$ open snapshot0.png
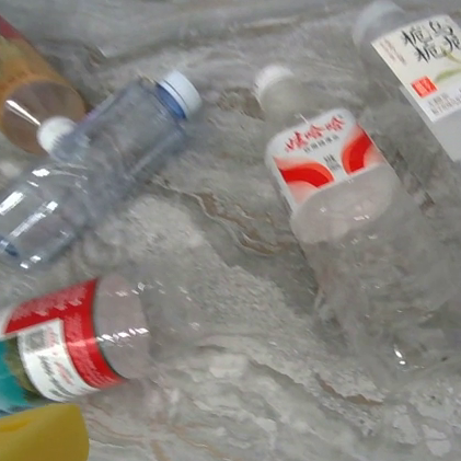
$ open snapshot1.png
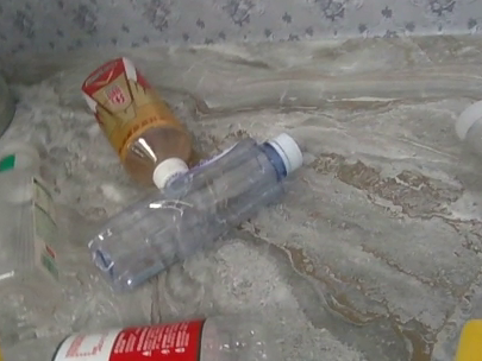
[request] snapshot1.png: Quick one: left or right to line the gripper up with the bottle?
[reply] left
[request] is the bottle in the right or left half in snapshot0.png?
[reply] left
